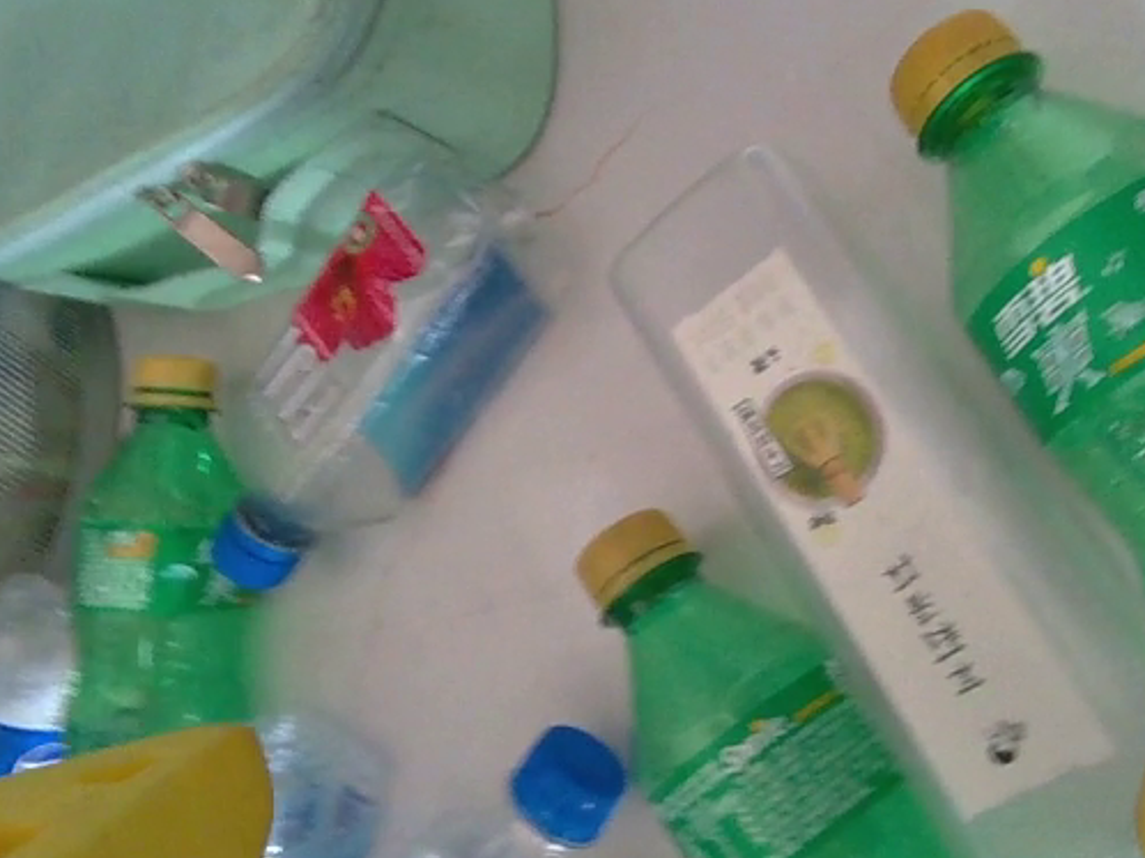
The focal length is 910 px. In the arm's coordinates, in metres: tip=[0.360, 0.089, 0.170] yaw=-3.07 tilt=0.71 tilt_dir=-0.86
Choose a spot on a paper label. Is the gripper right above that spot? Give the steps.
Paper label: at (985, 698)
Going straight down, the gripper lands at: (926, 654)
Error right in the picture: about 0.011 m
Error up in the picture: about -0.008 m
Picture right, in the arm's axes = (cos(yaw), sin(yaw)) = (cos(-3.07), sin(-3.07)) = (-0.997, -0.072)
Picture up, in the arm's axes = (-sin(yaw), cos(yaw)) = (0.072, -0.997)
Move = error right * picture right + error up * picture up = 0.011 * (-0.997, -0.072) + (-0.008) * (0.072, -0.997) = (-0.012, 0.007) m
Target = tip + move = (0.360, 0.089) + (-0.012, 0.007) = (0.348, 0.096) m
Length of the move = sqrt((-0.012)^2 + 0.007^2) = 0.014 m
Lined up (within 0.02 m)? 0.014 < 0.02, so yes
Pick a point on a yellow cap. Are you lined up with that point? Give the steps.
Yellow cap: at (964, 42)
Going straight down, the gripper lands at: (926, 654)
Error right in the picture: about 0.008 m
Error up in the picture: about 0.133 m
Picture right, in the arm's axes = (cos(yaw), sin(yaw)) = (cos(-3.07), sin(-3.07)) = (-0.997, -0.072)
Picture up, in the arm's axes = (-sin(yaw), cos(yaw)) = (0.072, -0.997)
Move = error right * picture right + error up * picture up = 0.008 * (-0.997, -0.072) + 0.133 * (0.072, -0.997) = (0.002, -0.133) m
Target = tip + move = (0.360, 0.089) + (0.002, -0.133) = (0.362, -0.044) m
Length of the move = sqrt(0.002^2 + (-0.133)^2) = 0.133 m
Lined up (within 0.02 m)? 0.133 >= 0.02, so no
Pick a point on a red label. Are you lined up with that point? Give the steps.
Red label: at (346, 307)
Going straight down, the gripper lands at: (926, 654)
Error right in the picture: about -0.173 m
Error up in the picture: about 0.091 m
Picture right, in the arm's axes = (cos(yaw), sin(yaw)) = (cos(-3.07), sin(-3.07)) = (-0.997, -0.072)
Picture up, in the arm's axes = (-sin(yaw), cos(yaw)) = (0.072, -0.997)
Move = error right * picture right + error up * picture up = -0.173 * (-0.997, -0.072) + 0.091 * (0.072, -0.997) = (0.179, -0.078) m
Target = tip + move = (0.360, 0.089) + (0.179, -0.078) = (0.539, 0.011) m
Length of the move = sqrt(0.179^2 + (-0.078)^2) = 0.195 m
Lined up (within 0.02 m)? 0.195 >= 0.02, so no
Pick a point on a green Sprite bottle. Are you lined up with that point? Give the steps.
Green Sprite bottle: at (1134, 295)
Going straight down, the gripper lands at: (926, 654)
Error right in the picture: about 0.040 m
Error up in the picture: about 0.067 m
Picture right, in the arm's axes = (cos(yaw), sin(yaw)) = (cos(-3.07), sin(-3.07)) = (-0.997, -0.072)
Picture up, in the arm's axes = (-sin(yaw), cos(yaw)) = (0.072, -0.997)
Move = error right * picture right + error up * picture up = 0.040 * (-0.997, -0.072) + 0.067 * (0.072, -0.997) = (-0.035, -0.070) m
Target = tip + move = (0.360, 0.089) + (-0.035, -0.070) = (0.325, 0.019) m
Length of the move = sqrt((-0.035)^2 + (-0.070)^2) = 0.078 m
Lined up (within 0.02 m)? 0.078 >= 0.02, so no
